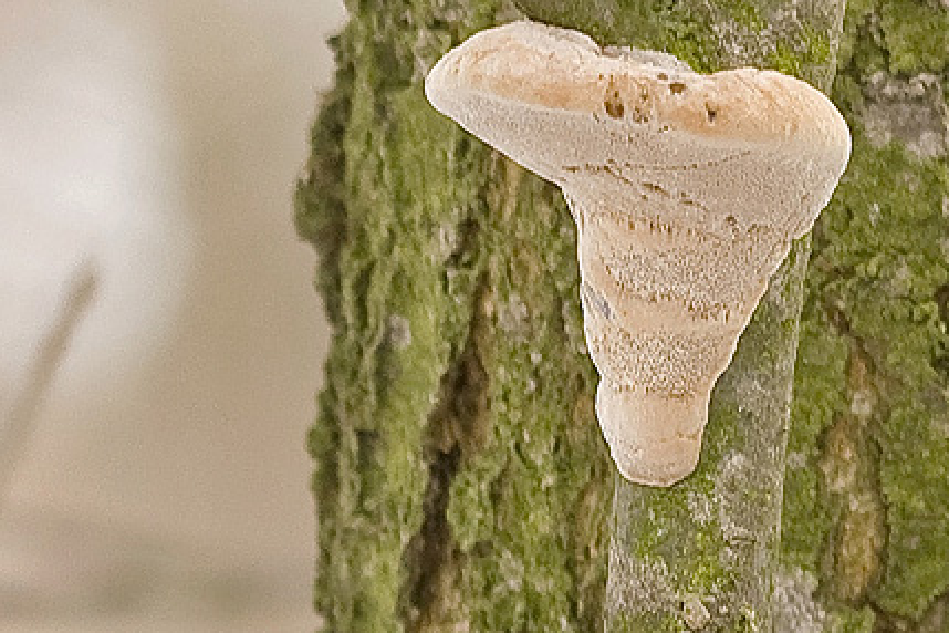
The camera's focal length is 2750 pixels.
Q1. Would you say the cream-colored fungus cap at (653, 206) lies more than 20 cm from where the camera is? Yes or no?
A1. yes

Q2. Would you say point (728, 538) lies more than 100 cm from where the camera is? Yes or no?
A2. no

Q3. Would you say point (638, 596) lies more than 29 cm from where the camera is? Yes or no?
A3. yes

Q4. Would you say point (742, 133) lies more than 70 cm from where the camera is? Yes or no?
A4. no

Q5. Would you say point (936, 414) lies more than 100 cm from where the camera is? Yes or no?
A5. no

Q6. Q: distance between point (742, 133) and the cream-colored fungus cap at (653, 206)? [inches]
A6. approx. 1 in

